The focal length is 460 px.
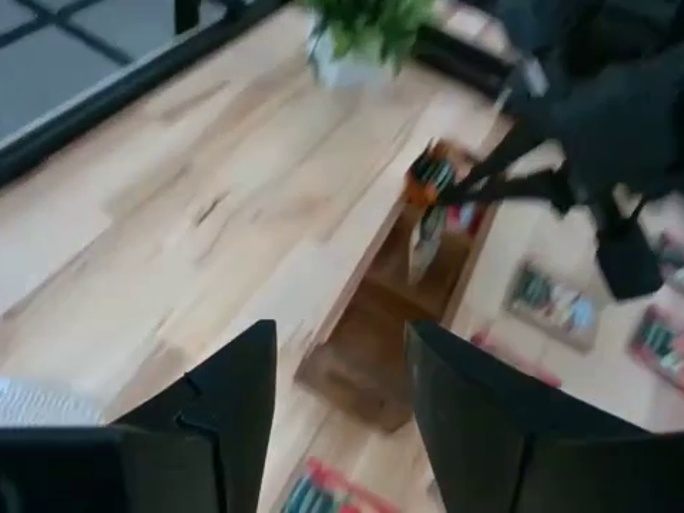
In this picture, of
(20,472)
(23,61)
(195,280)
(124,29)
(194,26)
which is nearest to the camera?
(20,472)

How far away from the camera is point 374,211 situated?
0.443 metres

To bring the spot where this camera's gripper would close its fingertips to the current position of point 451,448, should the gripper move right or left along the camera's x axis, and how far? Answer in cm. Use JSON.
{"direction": "right", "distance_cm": 1.9}

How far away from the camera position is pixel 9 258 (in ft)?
1.080

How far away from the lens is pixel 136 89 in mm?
448

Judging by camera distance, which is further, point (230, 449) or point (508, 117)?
point (508, 117)

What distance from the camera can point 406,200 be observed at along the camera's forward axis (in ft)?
1.245

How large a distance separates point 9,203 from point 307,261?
25.0 cm

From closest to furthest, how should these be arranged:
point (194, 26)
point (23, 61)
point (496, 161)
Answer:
point (496, 161) → point (194, 26) → point (23, 61)

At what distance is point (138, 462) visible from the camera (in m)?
0.036

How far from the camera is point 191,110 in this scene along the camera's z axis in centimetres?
46.4

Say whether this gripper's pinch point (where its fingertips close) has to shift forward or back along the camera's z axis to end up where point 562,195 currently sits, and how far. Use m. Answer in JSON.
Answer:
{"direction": "forward", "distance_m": 0.174}

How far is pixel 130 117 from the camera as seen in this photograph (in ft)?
1.436

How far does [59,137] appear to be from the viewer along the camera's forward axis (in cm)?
38.9

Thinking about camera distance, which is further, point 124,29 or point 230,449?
point 124,29

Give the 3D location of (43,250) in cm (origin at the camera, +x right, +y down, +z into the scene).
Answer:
(-23.3, -0.5, 34.0)

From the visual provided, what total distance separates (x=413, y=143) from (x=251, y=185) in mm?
192

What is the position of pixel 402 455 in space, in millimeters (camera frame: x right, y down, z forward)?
(41, 137, 321)

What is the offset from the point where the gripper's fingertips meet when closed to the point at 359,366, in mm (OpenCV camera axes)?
(10, 47, 172)

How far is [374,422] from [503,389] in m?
0.263

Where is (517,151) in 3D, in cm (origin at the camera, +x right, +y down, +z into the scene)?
(10.6, -6.3, 29.0)

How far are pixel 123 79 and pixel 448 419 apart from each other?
1.561 feet

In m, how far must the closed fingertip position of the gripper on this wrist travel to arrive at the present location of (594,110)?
0.184

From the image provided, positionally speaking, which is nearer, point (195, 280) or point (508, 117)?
point (195, 280)

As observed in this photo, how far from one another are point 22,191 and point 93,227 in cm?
7.1

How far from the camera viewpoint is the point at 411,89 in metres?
0.569

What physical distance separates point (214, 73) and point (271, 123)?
0.316ft
